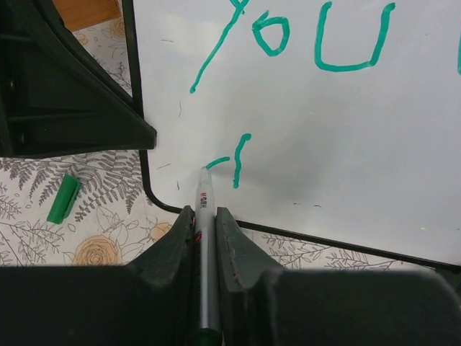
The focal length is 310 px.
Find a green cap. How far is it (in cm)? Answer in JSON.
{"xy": [71, 185], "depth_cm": 26.2}
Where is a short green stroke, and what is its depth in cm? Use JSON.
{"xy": [325, 66], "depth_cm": 15.0}
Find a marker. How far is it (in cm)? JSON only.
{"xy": [207, 297], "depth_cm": 8.9}
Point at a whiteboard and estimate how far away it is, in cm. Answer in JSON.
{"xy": [377, 151], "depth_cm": 16.8}
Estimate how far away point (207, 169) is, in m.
0.20
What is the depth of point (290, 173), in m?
0.19
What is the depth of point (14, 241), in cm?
25.9
